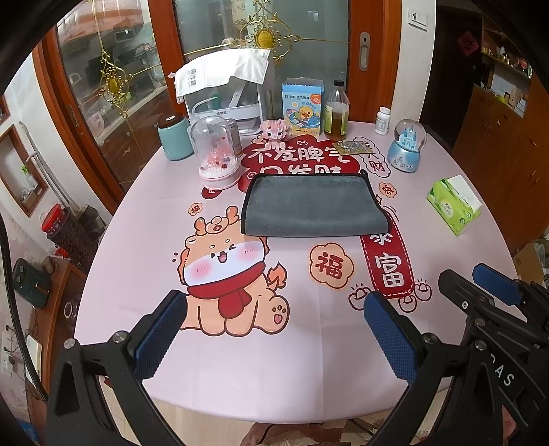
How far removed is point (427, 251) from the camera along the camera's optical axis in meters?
0.361

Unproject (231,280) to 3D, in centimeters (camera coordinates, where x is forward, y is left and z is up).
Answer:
(36.1, 7.4, -8.4)

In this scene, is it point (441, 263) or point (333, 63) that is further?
point (333, 63)

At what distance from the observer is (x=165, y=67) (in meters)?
0.528

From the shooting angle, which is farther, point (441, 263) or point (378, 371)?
point (441, 263)

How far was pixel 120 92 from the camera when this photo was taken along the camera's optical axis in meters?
0.616

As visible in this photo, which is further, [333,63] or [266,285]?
[333,63]

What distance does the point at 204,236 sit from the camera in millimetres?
422

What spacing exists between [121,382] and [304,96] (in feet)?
2.268

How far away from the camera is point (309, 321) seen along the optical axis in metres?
0.309

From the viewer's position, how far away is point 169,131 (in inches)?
20.82

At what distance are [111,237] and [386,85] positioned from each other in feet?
3.417

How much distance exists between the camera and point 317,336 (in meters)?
0.294

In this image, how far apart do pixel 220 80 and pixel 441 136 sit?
3218 millimetres

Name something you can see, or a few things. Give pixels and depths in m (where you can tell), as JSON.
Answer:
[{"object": "table", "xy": [240, 377], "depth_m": 0.261}, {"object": "blue box", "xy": [303, 108], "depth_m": 0.573}, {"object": "clear domed ornament", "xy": [220, 154]}, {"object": "towel", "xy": [314, 206], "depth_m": 0.438}]

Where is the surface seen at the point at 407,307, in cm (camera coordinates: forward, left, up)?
(30.0, -23.6, -13.2)

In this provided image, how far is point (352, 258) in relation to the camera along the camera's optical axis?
0.369 m

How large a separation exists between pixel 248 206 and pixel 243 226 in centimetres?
6.2
